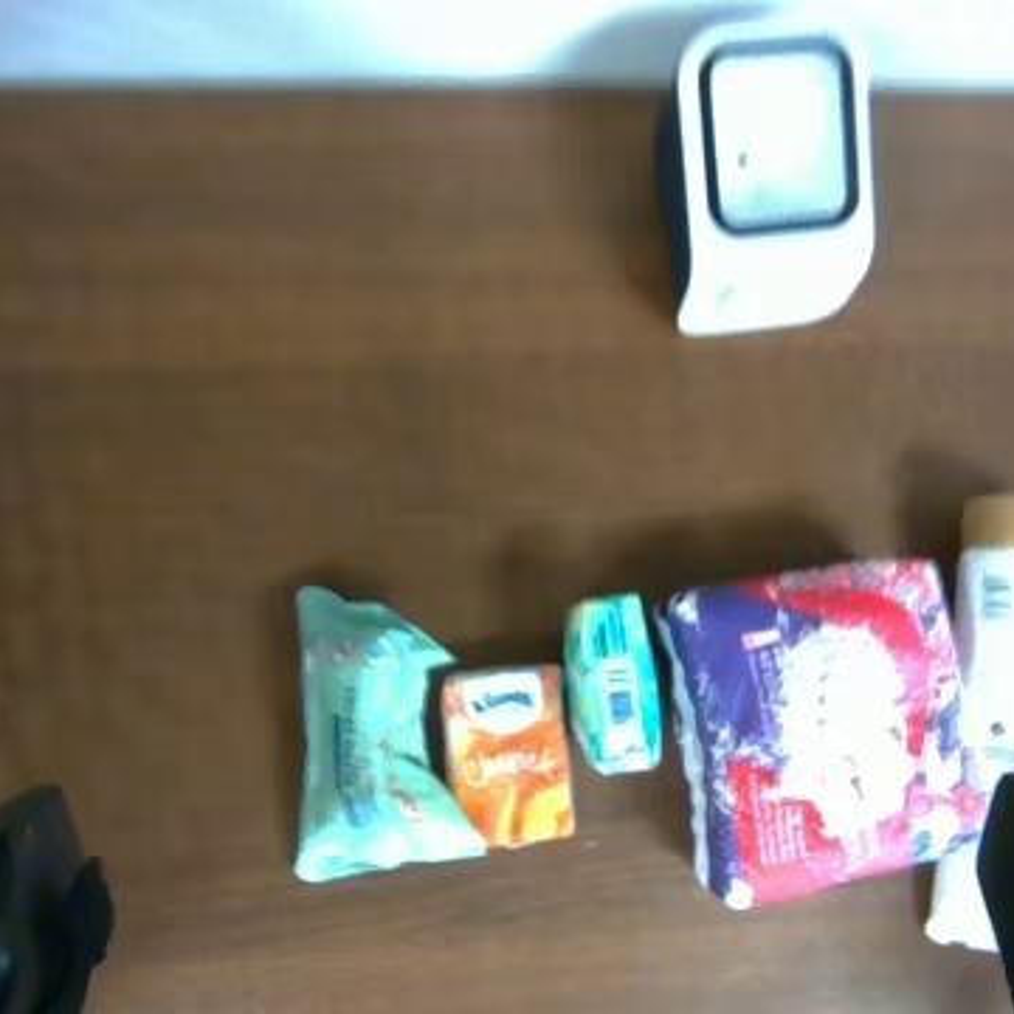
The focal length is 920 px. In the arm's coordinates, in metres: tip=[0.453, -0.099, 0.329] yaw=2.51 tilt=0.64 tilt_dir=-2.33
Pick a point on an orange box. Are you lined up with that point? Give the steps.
Orange box: at (499, 705)
Going straight down, the gripper lands at: (466, 707)
Offset right in the picture ≈ 0.015 m
Offset up in the picture ≈ 0.001 m
Picture right, in the arm's axes = (cos(yaw), sin(yaw)) = (cos(2.51), sin(2.51)) = (-0.807, 0.590)
Picture up, in the arm's axes = (-sin(yaw), cos(yaw)) = (-0.590, -0.807)
Move = offset right × picture right + offset up × picture up = 0.015 × (-0.807, 0.590) + 0.001 × (-0.590, -0.807) = (-0.013, 0.008) m
Goal = tip + move = (0.453, -0.099) + (-0.013, 0.008) = (0.440, -0.091) m
Distance to move = √((-0.013)² + 0.008²) = 0.015 m
Lined up (within 0.02 m)? 0.015 < 0.02, so yes
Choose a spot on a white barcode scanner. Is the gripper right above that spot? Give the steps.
White barcode scanner: at (764, 145)
Going straight down, the gripper lands at: (466, 707)
Offset right in the picture ≈ 0.126 m
Offset up in the picture ≈ 0.251 m
Picture right, in the arm's axes = (cos(yaw), sin(yaw)) = (cos(2.51), sin(2.51)) = (-0.807, 0.590)
Picture up, in the arm's axes = (-sin(yaw), cos(yaw)) = (-0.590, -0.807)
Move = offset right × picture right + offset up × picture up = 0.126 × (-0.807, 0.590) + 0.251 × (-0.590, -0.807) = (-0.250, -0.128) m
Goal = tip + move = (0.453, -0.099) + (-0.250, -0.128) = (0.203, -0.227) m
Distance to move = √((-0.250)² + (-0.128)²) = 0.281 m
Lined up (within 0.02 m)? 0.281 ≥ 0.02, so no
